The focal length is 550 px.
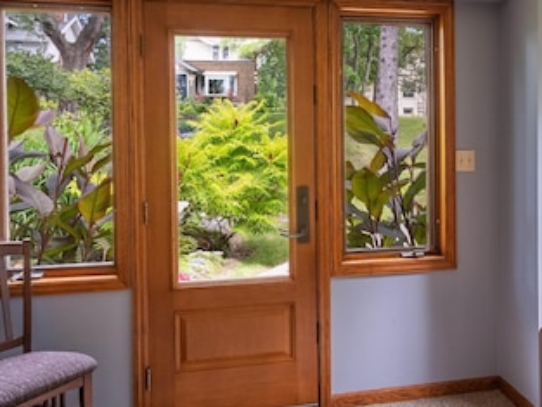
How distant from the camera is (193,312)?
2.89m

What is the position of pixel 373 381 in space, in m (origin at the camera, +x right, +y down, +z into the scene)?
(0.55, 0.94, 2.96)

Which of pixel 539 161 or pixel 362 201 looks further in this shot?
pixel 362 201

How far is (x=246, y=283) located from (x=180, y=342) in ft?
1.38

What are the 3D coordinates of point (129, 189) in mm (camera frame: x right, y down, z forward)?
(-656, -74, 2781)

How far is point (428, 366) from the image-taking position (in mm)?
2963

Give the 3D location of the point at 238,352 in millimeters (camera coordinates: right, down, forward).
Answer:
(-147, 744, 2916)

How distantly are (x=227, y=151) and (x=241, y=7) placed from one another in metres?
0.72

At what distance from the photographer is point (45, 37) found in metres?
2.77

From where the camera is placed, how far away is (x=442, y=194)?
289 centimetres

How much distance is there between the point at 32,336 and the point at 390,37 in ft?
7.46

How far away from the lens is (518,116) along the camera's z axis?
2.61 meters

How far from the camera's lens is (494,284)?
2.94 meters

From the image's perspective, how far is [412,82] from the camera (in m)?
2.89

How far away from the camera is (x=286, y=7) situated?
2.74 m

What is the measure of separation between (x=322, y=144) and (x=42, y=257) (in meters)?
1.45

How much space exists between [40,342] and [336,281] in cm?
141

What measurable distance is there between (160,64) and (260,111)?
523 mm

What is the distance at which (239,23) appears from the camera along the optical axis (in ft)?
8.99
